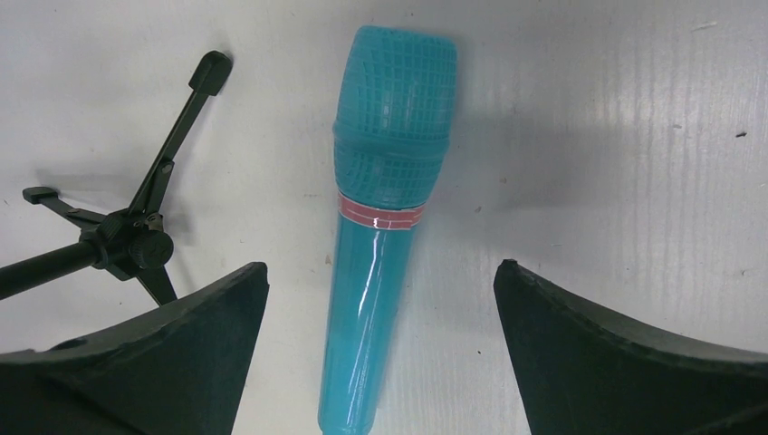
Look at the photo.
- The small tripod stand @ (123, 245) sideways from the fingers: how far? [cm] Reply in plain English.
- 14.6 centimetres to the left to line up with the small tripod stand.
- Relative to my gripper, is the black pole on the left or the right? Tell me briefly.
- Hmm, left.
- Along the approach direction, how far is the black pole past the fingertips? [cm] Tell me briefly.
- Estimated 1.7 centimetres.
